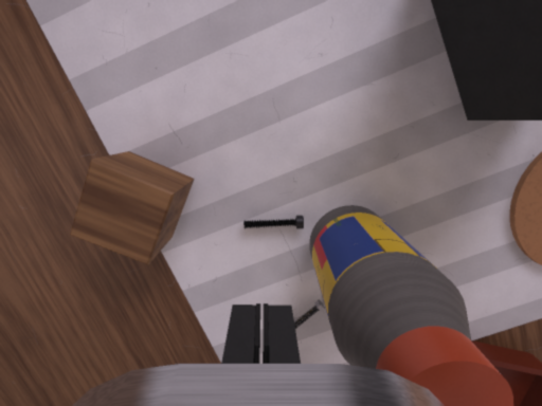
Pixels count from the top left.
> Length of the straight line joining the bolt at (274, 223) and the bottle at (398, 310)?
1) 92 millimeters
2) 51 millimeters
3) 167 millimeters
1
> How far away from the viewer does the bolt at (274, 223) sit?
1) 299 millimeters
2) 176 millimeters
2
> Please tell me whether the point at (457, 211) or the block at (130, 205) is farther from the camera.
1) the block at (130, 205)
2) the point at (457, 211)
2
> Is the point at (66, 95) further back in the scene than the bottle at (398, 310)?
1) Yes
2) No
1
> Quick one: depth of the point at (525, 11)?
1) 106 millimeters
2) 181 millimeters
1
